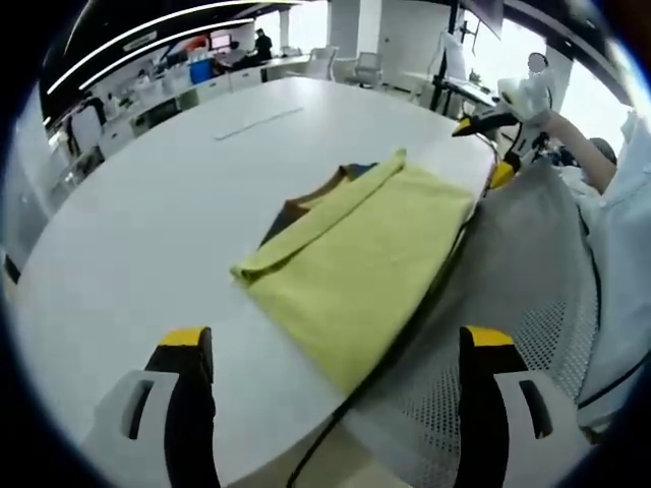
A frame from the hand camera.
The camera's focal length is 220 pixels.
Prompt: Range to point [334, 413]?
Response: roughly 14.7 cm

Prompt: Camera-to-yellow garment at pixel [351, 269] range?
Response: roughly 23.8 cm

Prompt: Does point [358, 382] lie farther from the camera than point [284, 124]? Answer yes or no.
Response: no

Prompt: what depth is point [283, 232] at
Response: roughly 26.2 cm

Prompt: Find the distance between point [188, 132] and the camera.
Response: roughly 52.2 cm

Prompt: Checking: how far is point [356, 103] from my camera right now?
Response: roughly 66.1 cm

